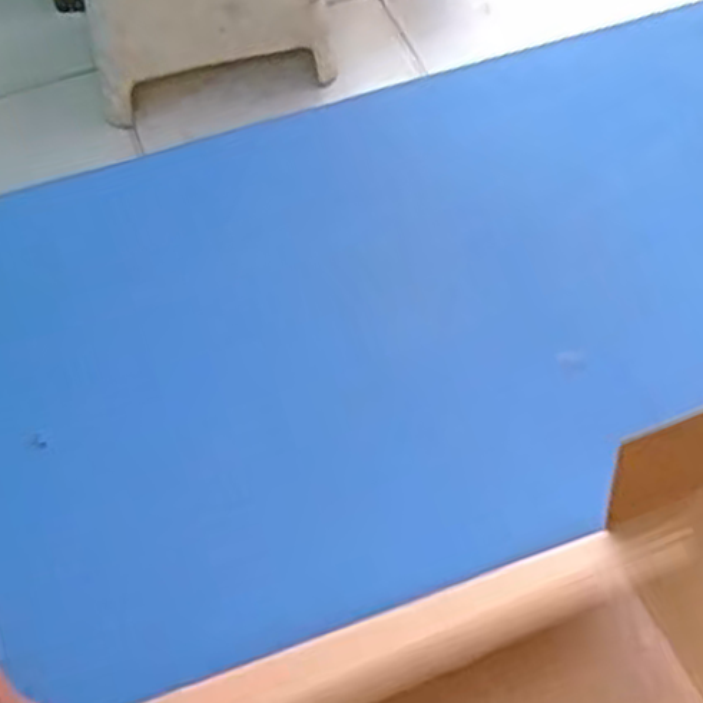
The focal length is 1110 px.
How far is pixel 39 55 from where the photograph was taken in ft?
5.084

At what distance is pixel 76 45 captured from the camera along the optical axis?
154.7 centimetres

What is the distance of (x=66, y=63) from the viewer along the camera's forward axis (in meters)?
1.523

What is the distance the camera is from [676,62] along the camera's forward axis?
1.634 feet

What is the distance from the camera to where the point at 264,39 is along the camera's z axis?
4.668ft

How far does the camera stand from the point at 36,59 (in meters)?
1.542

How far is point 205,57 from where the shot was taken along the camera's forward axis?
1443 mm

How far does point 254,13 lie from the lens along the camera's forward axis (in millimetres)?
1389
